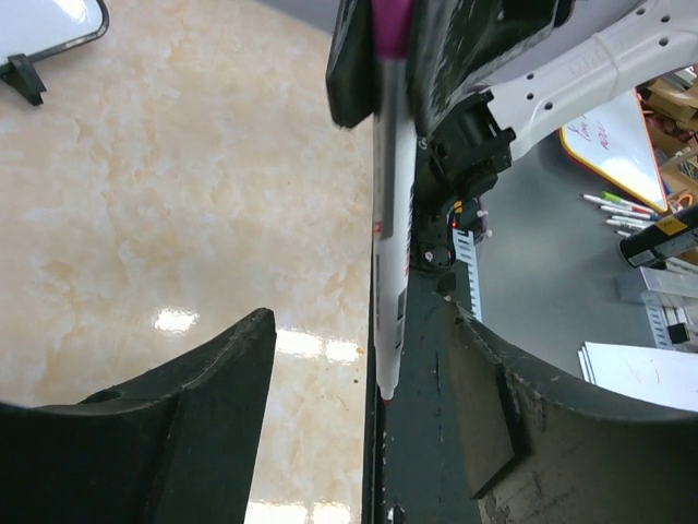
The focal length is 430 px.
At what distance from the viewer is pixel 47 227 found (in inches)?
13.51

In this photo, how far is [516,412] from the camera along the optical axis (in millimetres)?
80

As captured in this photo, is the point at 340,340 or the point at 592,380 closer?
the point at 340,340

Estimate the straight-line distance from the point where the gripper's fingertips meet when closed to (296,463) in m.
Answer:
0.260

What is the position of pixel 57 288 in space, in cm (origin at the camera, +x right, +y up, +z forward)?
(-23.2, -2.0, 32.9)

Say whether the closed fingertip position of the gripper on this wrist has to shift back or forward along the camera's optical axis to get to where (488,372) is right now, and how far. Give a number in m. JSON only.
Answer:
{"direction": "back", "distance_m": 0.052}

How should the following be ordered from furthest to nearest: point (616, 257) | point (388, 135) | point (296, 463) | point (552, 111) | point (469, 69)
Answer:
point (616, 257), point (552, 111), point (296, 463), point (469, 69), point (388, 135)

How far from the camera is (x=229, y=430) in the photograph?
3.87 inches

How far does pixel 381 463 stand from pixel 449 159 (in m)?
0.298

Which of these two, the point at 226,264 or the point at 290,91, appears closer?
the point at 226,264

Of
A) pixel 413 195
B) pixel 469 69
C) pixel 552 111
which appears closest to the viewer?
pixel 469 69

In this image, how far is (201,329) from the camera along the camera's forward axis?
0.366 metres

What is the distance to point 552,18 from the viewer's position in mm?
128

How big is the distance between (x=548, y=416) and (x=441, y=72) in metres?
0.075

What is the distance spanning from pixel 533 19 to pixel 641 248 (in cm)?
67.0

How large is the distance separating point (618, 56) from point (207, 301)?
42.8 cm

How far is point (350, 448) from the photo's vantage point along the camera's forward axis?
381mm

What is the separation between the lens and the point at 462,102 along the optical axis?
42.0cm

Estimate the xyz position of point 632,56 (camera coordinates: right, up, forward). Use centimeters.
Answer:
(24.6, 18.3, 37.3)

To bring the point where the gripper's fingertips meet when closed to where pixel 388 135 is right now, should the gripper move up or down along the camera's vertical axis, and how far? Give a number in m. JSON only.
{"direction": "up", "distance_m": 0.047}

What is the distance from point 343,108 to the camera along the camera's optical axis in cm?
9.0

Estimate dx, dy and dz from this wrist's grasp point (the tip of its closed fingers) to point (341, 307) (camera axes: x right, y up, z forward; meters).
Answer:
(-0.014, -0.026, 0.288)

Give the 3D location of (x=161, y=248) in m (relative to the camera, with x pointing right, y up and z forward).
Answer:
(-0.172, 0.013, 0.378)

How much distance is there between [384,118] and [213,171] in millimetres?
377

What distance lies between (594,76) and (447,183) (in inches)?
6.40

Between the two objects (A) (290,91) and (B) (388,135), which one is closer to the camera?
(B) (388,135)

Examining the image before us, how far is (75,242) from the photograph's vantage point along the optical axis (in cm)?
34.8
